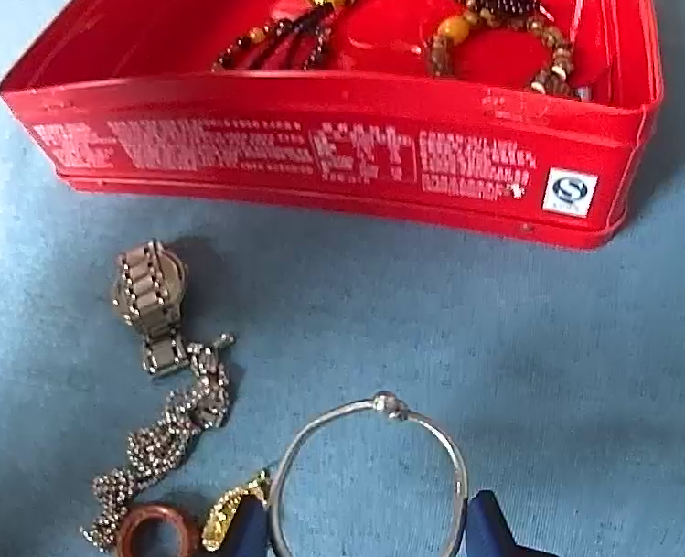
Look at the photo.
Is the spot at pixel (609, 135) farther from the camera than the spot at pixel (37, 369)? -> No.
Seen from the camera, which is farther off, the spot at pixel (665, 26) or the spot at pixel (275, 7)? -> The spot at pixel (275, 7).
Estimate depth: the spot at pixel (208, 219). Roughly is fine. -> About 0.22 meters.
